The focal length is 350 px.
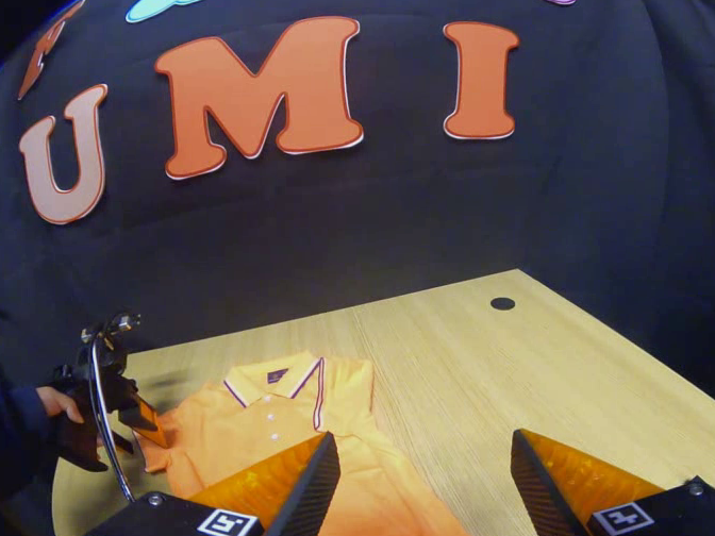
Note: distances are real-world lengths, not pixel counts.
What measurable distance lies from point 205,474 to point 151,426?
0.382 ft

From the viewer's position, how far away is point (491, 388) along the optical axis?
42.6 centimetres

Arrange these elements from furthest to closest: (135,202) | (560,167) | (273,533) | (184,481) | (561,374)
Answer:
(560,167)
(135,202)
(561,374)
(184,481)
(273,533)

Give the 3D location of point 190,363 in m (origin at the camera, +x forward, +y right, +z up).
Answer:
(0.594, -0.336, -0.200)

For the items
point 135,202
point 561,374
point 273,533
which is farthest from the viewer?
point 135,202

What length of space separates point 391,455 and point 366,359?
0.22 meters

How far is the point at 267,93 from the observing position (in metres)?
0.49

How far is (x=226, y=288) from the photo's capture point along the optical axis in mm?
665

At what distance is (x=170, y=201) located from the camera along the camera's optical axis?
55.1cm

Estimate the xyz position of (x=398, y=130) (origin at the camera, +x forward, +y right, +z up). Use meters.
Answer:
(0.565, 0.064, 0.281)

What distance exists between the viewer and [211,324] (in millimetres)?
699

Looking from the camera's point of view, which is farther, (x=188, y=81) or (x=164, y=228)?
(x=164, y=228)

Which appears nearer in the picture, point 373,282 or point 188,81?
point 188,81

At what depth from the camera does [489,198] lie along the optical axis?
67.2cm

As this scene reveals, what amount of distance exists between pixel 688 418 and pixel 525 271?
59.4cm

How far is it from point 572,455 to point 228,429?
436mm

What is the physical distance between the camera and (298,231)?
0.64 meters

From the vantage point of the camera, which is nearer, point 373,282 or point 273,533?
point 273,533

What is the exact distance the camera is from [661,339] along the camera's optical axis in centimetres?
60.2

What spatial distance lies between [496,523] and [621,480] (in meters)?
0.27

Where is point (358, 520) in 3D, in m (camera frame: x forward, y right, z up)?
(0.255, -0.013, -0.284)

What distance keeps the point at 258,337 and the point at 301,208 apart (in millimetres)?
299

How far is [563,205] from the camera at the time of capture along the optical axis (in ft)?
2.34
